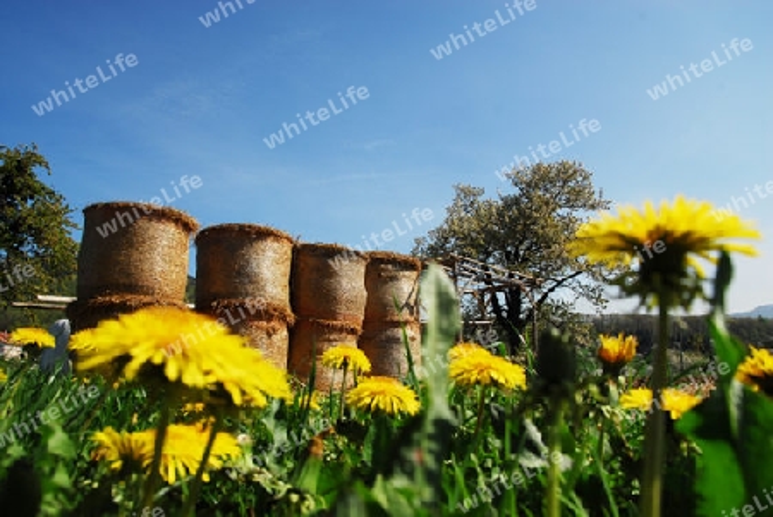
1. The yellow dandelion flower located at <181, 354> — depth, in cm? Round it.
19
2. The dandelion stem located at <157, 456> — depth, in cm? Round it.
19
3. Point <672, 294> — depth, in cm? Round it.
19
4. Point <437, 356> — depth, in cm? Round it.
19
